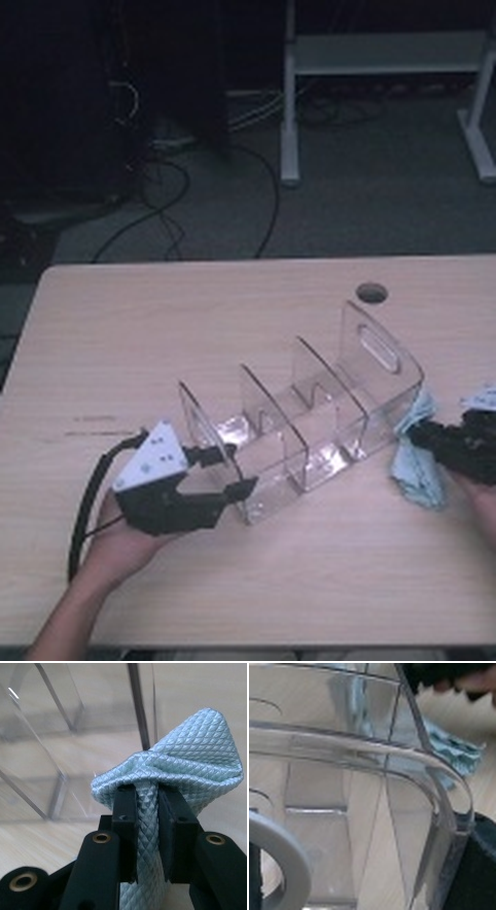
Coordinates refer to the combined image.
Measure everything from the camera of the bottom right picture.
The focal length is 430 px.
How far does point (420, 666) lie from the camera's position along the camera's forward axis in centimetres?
30.3

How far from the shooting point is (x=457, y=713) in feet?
1.370

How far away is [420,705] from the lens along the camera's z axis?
423 mm

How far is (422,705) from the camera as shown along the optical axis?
423 millimetres

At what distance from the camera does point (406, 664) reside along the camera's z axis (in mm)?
311
